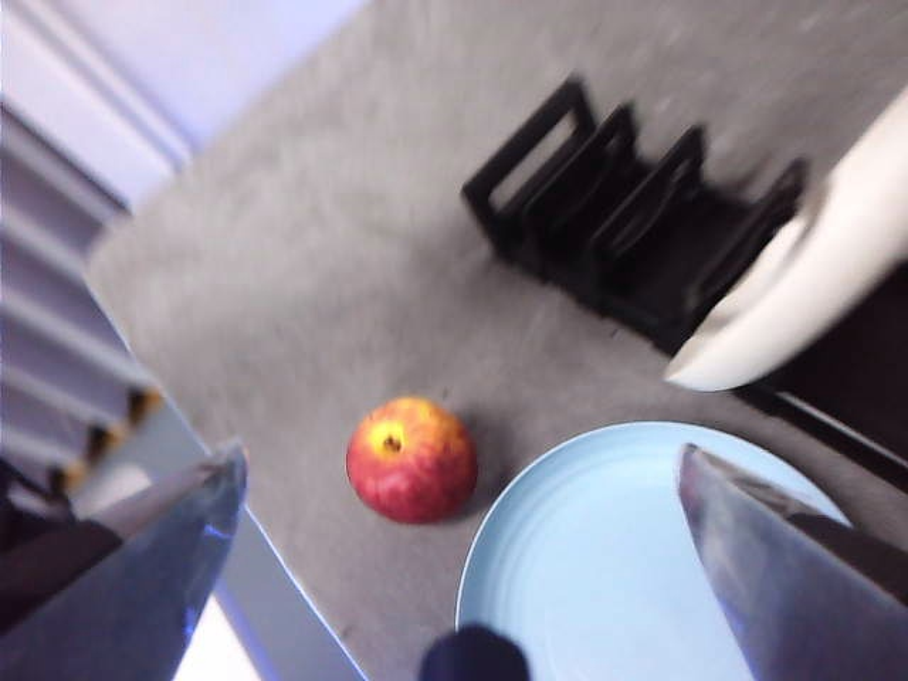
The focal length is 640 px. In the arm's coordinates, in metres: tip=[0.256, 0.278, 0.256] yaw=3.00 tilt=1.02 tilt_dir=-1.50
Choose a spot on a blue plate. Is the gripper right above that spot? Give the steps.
Blue plate: pixel (585, 568)
Spot straight below the gripper: (612, 656)
Offset right in the picture: about -0.008 m
Offset up in the picture: about 0.043 m
Picture right, in the arm's axes = (cos(yaw), sin(yaw)) = (cos(3.00), sin(3.00)) = (-0.990, 0.141)
Picture up, in the arm's axes = (-sin(yaw), cos(yaw)) = (-0.141, -0.990)
Move = offset right * picture right + offset up * picture up = -0.008 * (-0.990, 0.141) + 0.043 * (-0.141, -0.990) = (0.002, -0.044) m
Goal = tip + move = (0.256, 0.278) + (0.002, -0.044) = (0.258, 0.234) m
Length of the move = sqrt(0.002^2 + (-0.044)^2) = 0.044 m
Lined up (within 0.02 m)? 0.044 >= 0.02, so no
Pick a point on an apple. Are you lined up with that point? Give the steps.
Apple: pixel (412, 453)
Spot straight below the gripper: (612, 656)
Offset right in the picture: about -0.092 m
Offset up in the picture: about 0.099 m
Picture right, in the arm's axes = (cos(yaw), sin(yaw)) = (cos(3.00), sin(3.00)) = (-0.990, 0.141)
Picture up, in the arm's axes = (-sin(yaw), cos(yaw)) = (-0.141, -0.990)
Move = offset right * picture right + offset up * picture up = -0.092 * (-0.990, 0.141) + 0.099 * (-0.141, -0.990) = (0.077, -0.111) m
Goal = tip + move = (0.256, 0.278) + (0.077, -0.111) = (0.333, 0.167) m
Length of the move = sqrt(0.077^2 + (-0.111)^2) = 0.135 m
Lined up (within 0.02 m)? 0.135 >= 0.02, so no
